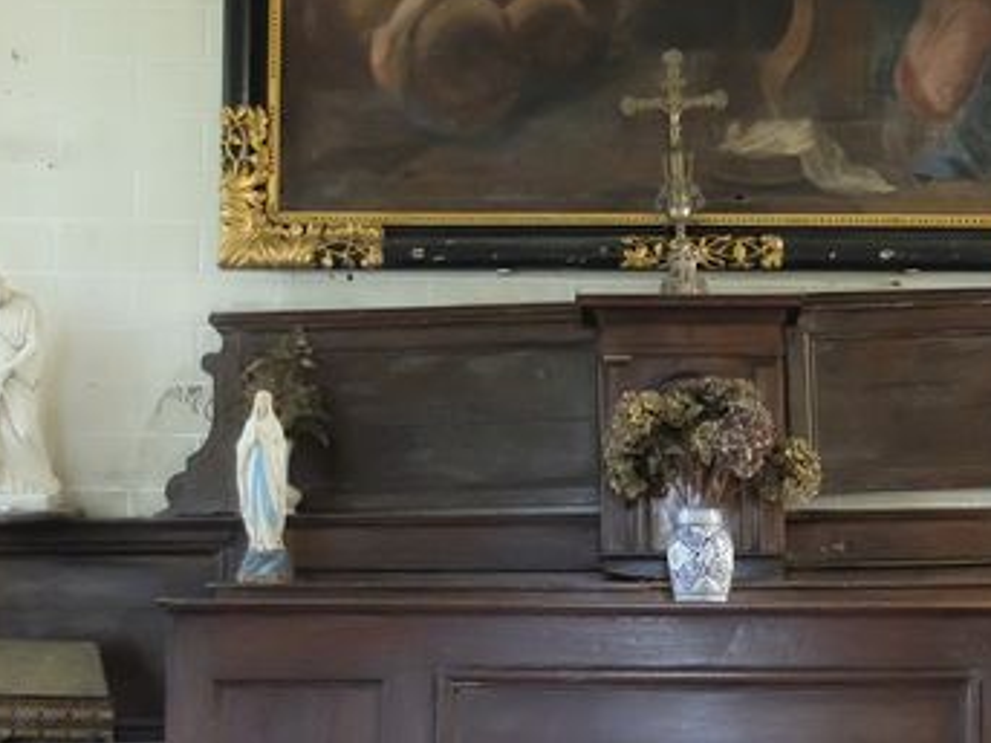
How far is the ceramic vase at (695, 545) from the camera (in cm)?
567.2
